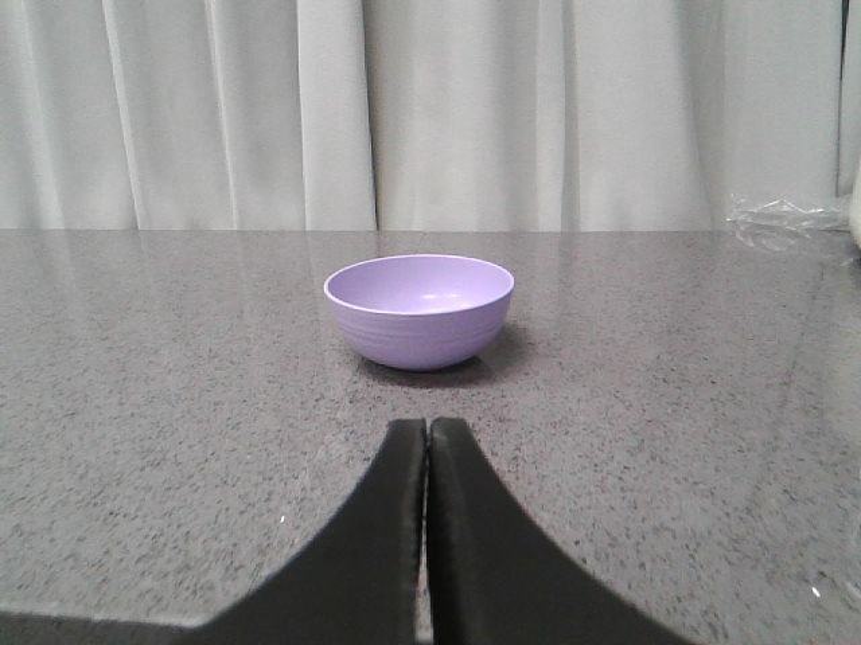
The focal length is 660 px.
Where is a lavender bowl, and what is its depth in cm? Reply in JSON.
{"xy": [417, 292], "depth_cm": 52.2}
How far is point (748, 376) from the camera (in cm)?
43.8
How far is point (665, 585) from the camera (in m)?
0.269
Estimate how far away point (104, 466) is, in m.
0.361
